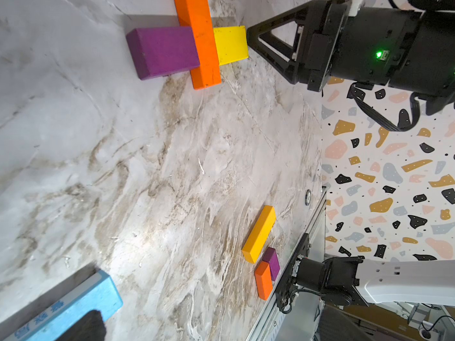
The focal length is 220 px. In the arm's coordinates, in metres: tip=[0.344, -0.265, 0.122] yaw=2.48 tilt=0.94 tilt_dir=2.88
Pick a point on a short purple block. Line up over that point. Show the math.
Short purple block: at (162, 48)
Spot straight below the gripper: (99, 254)
Gap right in the picture ≈ 0.050 m
Gap up in the picture ≈ 0.144 m
Picture right, in the arm's axes = (cos(yaw), sin(yaw)) = (cos(2.48), sin(2.48)) = (-0.789, 0.614)
Picture up, in the arm's axes = (-sin(yaw), cos(yaw)) = (-0.614, -0.789)
Move = gap right * picture right + gap up * picture up = 0.050 * (-0.789, 0.614) + 0.144 * (-0.614, -0.789) = (-0.128, -0.083) m
Target = tip + move = (0.344, -0.265) + (-0.128, -0.083) = (0.216, -0.348) m
Distance to move = sqrt((-0.128)^2 + (-0.083)^2) = 0.153 m
Lined up before moving (within 0.02 m)? 0.153 >= 0.02, so no
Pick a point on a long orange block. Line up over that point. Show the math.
Long orange block: at (261, 272)
Spot straight below the gripper: (99, 254)
Gap right in the picture ≈ 0.255 m
Gap up in the picture ≈ -0.109 m
Picture right, in the arm's axes = (cos(yaw), sin(yaw)) = (cos(2.48), sin(2.48)) = (-0.789, 0.614)
Picture up, in the arm's axes = (-sin(yaw), cos(yaw)) = (-0.614, -0.789)
Move = gap right * picture right + gap up * picture up = 0.255 * (-0.789, 0.614) + (-0.109) * (-0.614, -0.789) = (-0.134, 0.243) m
Target = tip + move = (0.344, -0.265) + (-0.134, 0.243) = (0.210, -0.022) m
Distance to move = sqrt((-0.134)^2 + 0.243^2) = 0.277 m
Lined up before moving (within 0.02 m)? 0.277 >= 0.02, so no
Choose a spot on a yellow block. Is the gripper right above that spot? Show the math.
Yellow block: at (253, 247)
Spot straight below the gripper: (99, 254)
Gap right in the picture ≈ 0.211 m
Gap up in the picture ≈ -0.053 m, ignoring height (the point only appears above the landing spot because of the viewpoint)
Picture right, in the arm's axes = (cos(yaw), sin(yaw)) = (cos(2.48), sin(2.48)) = (-0.789, 0.614)
Picture up, in the arm's axes = (-sin(yaw), cos(yaw)) = (-0.614, -0.789)
Move = gap right * picture right + gap up * picture up = 0.211 * (-0.789, 0.614) + (-0.053) * (-0.614, -0.789) = (-0.134, 0.171) m
Target = tip + move = (0.344, -0.265) + (-0.134, 0.171) = (0.210, -0.094) m
Distance to move = sqrt((-0.134)^2 + 0.171^2) = 0.217 m
Lined up (within 0.02 m)? 0.217 >= 0.02, so no
